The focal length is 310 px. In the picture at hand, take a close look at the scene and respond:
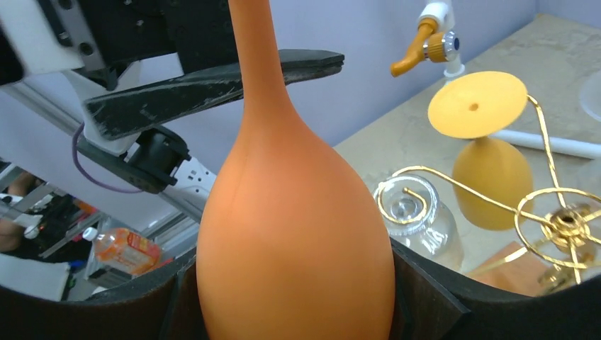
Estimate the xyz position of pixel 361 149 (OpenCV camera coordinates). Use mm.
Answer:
(139, -64, 782)

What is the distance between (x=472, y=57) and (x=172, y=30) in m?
0.84

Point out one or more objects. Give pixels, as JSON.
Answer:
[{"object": "yellow glass", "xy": [489, 170]}]

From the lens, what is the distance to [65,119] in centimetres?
59.9

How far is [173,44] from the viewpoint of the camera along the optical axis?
17.0 centimetres

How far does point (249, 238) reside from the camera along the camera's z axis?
0.254 ft

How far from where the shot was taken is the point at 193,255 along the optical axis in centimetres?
10.2

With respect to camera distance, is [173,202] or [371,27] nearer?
[371,27]

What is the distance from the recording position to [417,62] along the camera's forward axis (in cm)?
41.8

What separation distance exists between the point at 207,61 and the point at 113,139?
6.5cm

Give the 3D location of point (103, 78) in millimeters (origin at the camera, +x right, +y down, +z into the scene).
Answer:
(-186, -88, 278)

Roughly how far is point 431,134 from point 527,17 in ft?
1.36

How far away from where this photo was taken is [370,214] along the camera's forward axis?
90mm

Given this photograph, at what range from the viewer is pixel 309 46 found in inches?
26.74

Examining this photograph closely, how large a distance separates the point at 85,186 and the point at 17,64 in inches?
34.14

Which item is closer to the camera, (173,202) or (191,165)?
(191,165)

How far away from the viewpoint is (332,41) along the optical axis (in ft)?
2.25

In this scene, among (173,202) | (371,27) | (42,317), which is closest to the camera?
(42,317)
